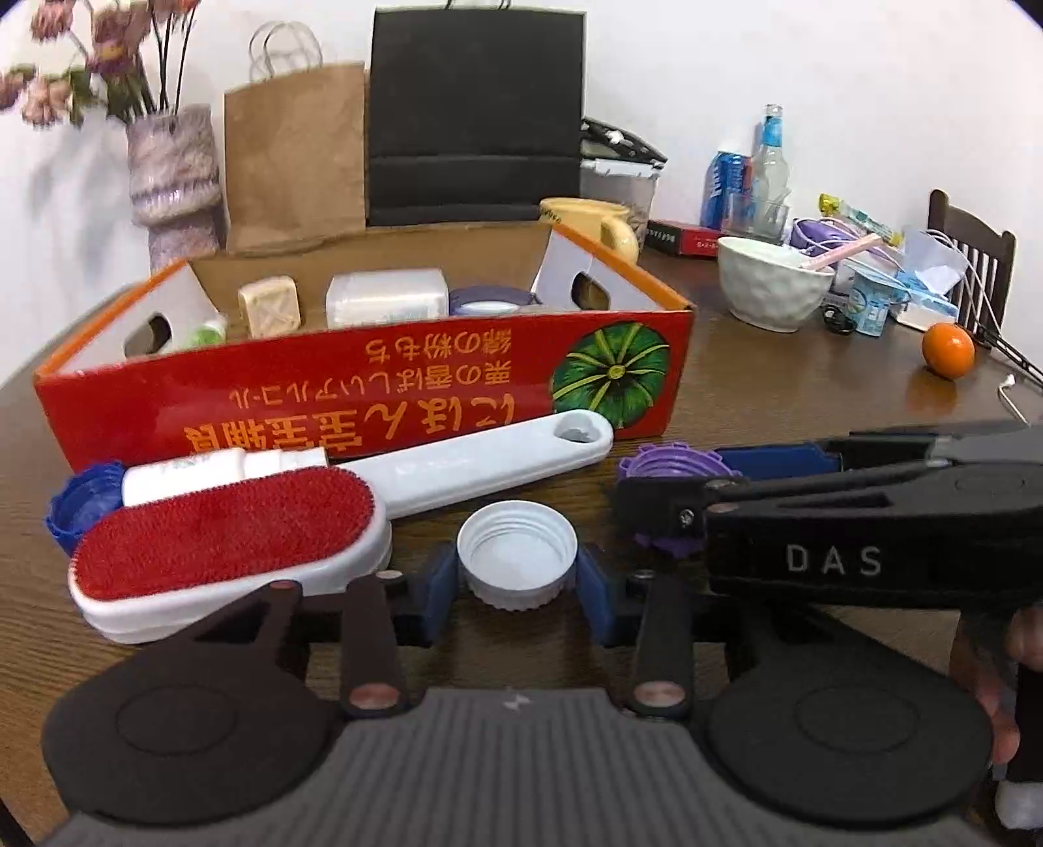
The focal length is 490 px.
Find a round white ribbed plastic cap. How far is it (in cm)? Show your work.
Pixel: (515, 548)
Edges: (517, 500), (517, 610)
Size in pixels = 610 - 500 = 110 px
Physical size ~ 3.7 cm
Distance from the camera = focal length * physical size / size in pixels = 490 * 3.7 / 110 = 16.5 cm
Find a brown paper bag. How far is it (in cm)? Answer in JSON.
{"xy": [294, 157], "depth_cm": 49.5}
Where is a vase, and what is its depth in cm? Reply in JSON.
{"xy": [171, 151], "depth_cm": 40.6}
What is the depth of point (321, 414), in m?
0.196
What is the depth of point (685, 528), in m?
0.134
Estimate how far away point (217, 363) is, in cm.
17.0
